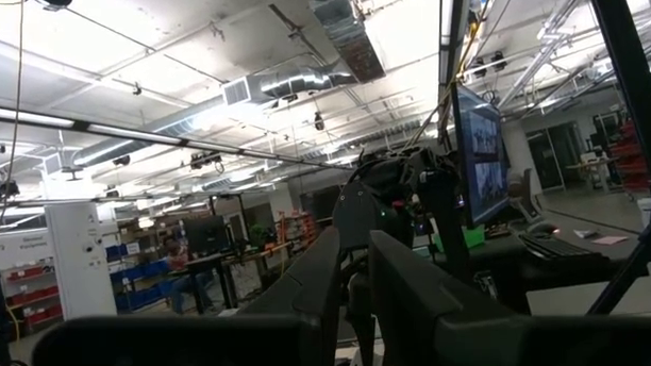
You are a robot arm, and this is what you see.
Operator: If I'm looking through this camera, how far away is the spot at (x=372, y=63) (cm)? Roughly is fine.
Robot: 350cm.
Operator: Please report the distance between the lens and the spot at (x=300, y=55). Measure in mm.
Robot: 3650mm.
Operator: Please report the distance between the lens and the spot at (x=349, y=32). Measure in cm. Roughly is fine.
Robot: 297cm.
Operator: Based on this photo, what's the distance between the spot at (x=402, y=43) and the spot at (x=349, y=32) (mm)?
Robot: 997mm.
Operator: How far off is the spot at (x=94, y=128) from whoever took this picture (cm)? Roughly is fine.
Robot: 285cm.
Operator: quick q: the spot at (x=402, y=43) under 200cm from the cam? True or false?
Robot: False.
